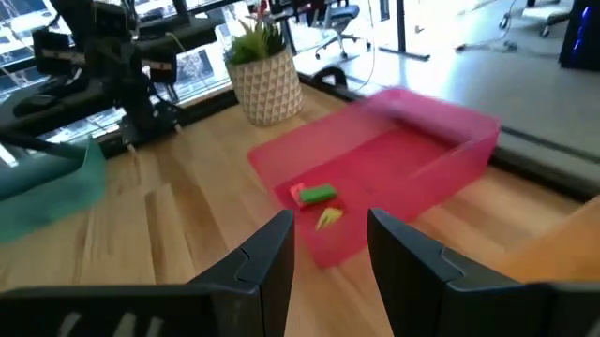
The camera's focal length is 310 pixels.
1. hand lined up w/ the erasers near column 314, row 195 to within 5 centimetres?
No
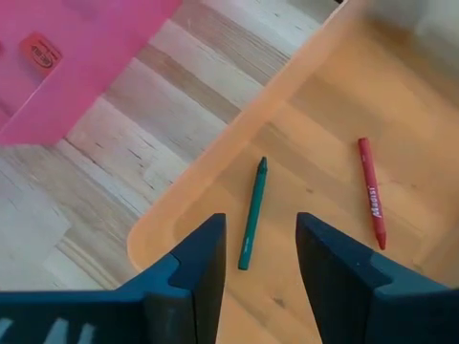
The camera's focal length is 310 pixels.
2. hand lined up w/ the orange bin near column 325, row 114 to within 3 centimetres?
No
